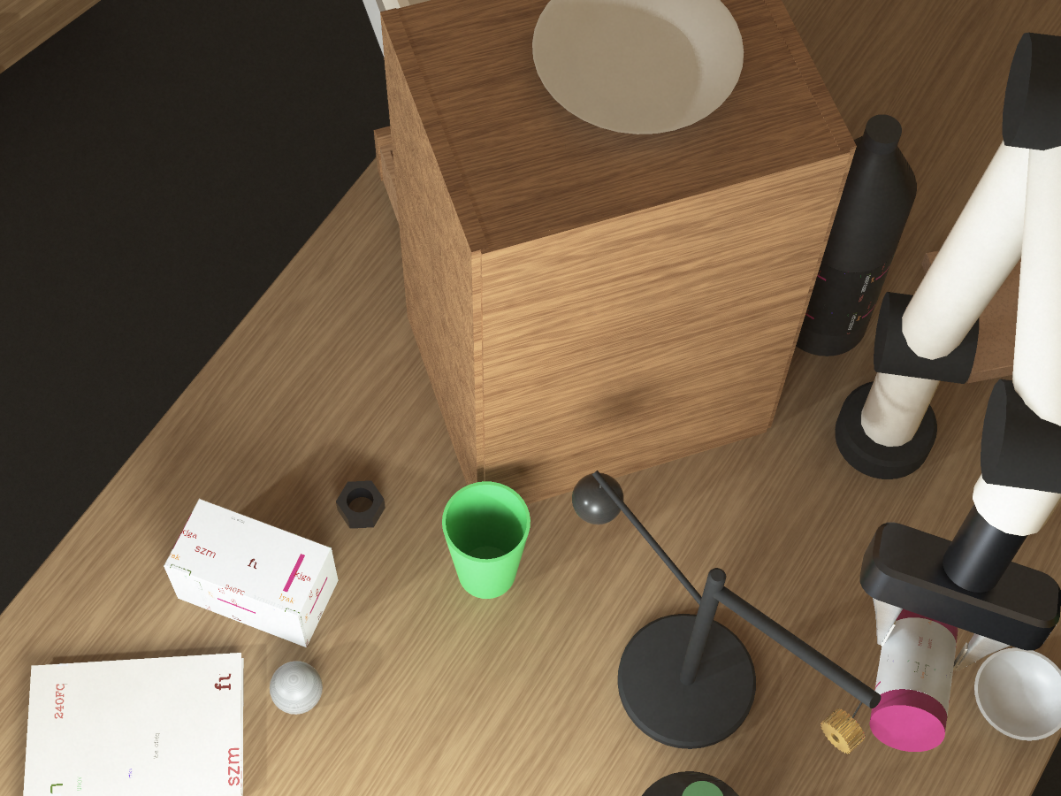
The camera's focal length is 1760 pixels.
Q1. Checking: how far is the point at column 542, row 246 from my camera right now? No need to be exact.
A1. Estimated at 1.3 meters.

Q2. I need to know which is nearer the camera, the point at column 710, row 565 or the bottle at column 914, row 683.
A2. The bottle at column 914, row 683 is in front.

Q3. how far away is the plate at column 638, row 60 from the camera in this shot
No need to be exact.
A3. Depth: 1.3 meters.

